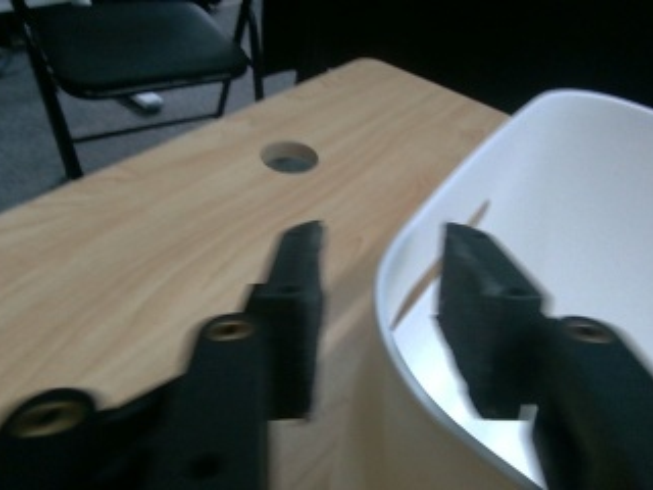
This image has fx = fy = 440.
1. For this image, determine the depth of the point at (31, 456).
In this image, the depth of the point at (31, 456) is roughly 5.4 cm.
2. The point at (119, 225): more than 14 cm from the lens or not? (yes/no)
Yes.
3. How much extra depth does the point at (178, 127) have over the point at (635, 221)?
Subtracting the depth of the point at (635, 221) from that of the point at (178, 127) gives 119.4 cm.
